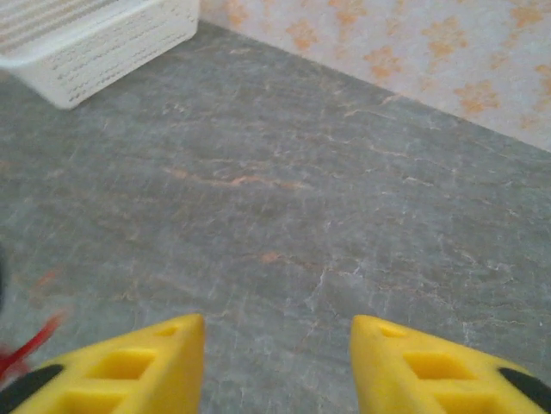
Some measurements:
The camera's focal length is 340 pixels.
Query: what is distance of the spot at (x=310, y=102) to the camera
Result: 51.1 cm
Query: Does the camera see the spot at (x=443, y=115) from a shorter distance than the spot at (x=102, y=276)? Return a boolean.
Result: False
Query: Along the viewing direction, how far away is the spot at (x=244, y=298)?
Result: 34.1 cm
Query: Range to the spot at (x=326, y=304)?
Result: 33.8 cm
Query: Depth of the spot at (x=207, y=325) from the viewer?
Result: 32.7 cm
Query: Report the depth value at the spot at (x=228, y=323).
Result: 32.8 cm
